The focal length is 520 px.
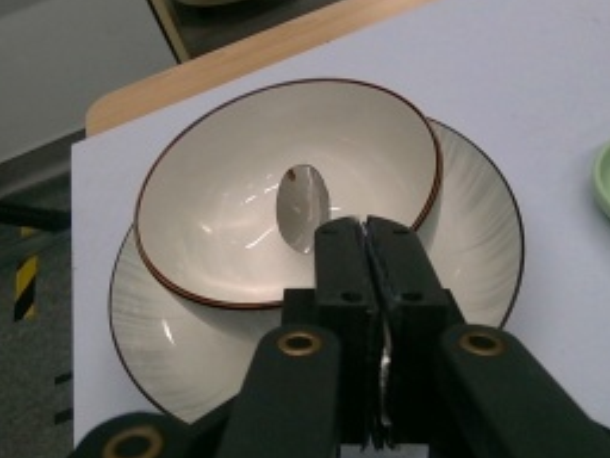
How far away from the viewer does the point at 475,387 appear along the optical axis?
0.206 feet

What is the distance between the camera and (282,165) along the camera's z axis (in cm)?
23.0

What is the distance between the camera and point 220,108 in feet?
0.726

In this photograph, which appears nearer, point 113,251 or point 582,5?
point 113,251

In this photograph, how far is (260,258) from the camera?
220 mm

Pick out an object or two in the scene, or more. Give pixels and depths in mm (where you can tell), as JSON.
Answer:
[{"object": "metal spoon", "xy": [303, 206]}, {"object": "plate", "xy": [480, 242], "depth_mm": 216}, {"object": "bowl", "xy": [210, 199], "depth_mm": 221}]

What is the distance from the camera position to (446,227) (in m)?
0.232

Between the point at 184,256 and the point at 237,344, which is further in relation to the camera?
the point at 237,344

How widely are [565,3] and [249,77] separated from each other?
0.722 ft

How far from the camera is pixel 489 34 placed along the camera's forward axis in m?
0.340

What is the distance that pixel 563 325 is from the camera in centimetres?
20.2

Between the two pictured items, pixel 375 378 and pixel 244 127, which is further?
pixel 244 127

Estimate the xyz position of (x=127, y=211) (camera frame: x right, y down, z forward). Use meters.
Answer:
(-0.105, -0.011, 0.306)

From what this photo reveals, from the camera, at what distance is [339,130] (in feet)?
0.728

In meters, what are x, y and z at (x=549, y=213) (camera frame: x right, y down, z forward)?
(0.113, -0.007, 0.238)

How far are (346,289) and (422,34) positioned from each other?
0.315 metres

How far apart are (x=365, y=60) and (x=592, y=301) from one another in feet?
0.713

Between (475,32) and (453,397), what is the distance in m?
0.331
